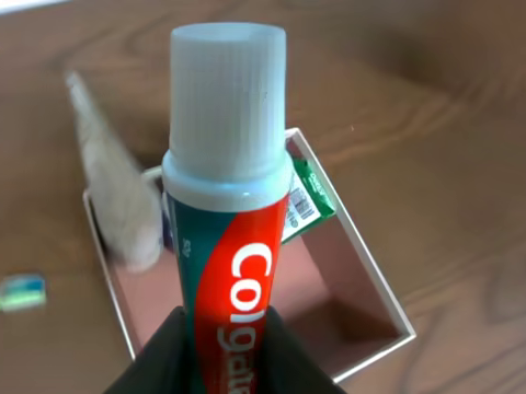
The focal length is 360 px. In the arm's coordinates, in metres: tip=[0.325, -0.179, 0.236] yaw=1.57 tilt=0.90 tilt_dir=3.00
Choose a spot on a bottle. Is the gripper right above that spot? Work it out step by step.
Bottle: at (227, 162)
Where the gripper would land: (212, 323)
Offset right in the image ~ -0.006 m (as if seen from straight overhead; perspective puts the point's pixel right of the landing spot)
Offset up in the image ~ 0.020 m
Image right, in the arm's axes = (cos(yaw), sin(yaw)) = (cos(1.57), sin(1.57)) = (0.001, 1.000)
Image up, in the arm's axes = (-sin(yaw), cos(yaw)) = (-1.000, 0.001)
Move = offset right * image right + offset up * image up = -0.006 * (0.001, 1.000) + 0.020 * (-1.000, 0.001) = (-0.020, -0.006) m
Goal = tip + move = (0.325, -0.179) + (-0.020, -0.006) = (0.305, -0.185) m
Length of the move = sqrt((-0.020)**2 + (-0.006)**2) = 0.021 m
Lined up (within 0.02 m)? 0.021 >= 0.02, so no
